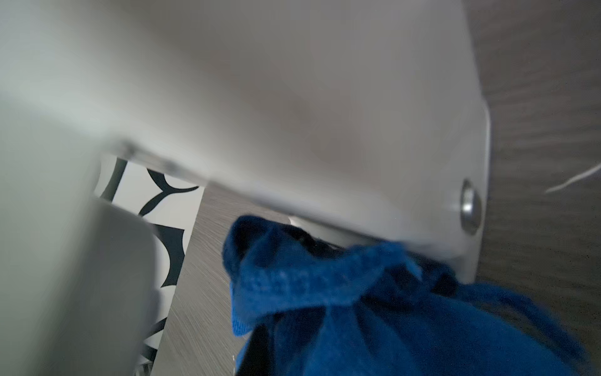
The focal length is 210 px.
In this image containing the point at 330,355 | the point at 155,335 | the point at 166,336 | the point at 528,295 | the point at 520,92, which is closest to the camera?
the point at 330,355

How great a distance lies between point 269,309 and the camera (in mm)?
61

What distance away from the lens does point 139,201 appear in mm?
402

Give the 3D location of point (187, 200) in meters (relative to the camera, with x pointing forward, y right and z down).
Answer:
(0.456, -0.220, 0.022)

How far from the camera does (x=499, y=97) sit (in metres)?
0.122

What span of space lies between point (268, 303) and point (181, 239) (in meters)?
0.460

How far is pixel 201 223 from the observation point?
0.385m

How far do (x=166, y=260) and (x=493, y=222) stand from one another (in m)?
0.507

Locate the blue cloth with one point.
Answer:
[374,309]

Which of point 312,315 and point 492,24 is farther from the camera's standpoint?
point 492,24

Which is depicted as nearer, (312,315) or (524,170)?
(312,315)

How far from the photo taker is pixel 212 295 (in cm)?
29.1

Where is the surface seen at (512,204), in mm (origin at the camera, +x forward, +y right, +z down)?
(107, 113, 7)

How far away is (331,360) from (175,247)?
1.561 ft

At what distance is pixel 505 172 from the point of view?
11.1 centimetres

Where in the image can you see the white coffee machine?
(293, 97)

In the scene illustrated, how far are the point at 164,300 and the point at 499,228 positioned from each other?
0.541 metres

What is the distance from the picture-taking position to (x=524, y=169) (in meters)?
0.107

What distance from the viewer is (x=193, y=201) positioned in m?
0.465
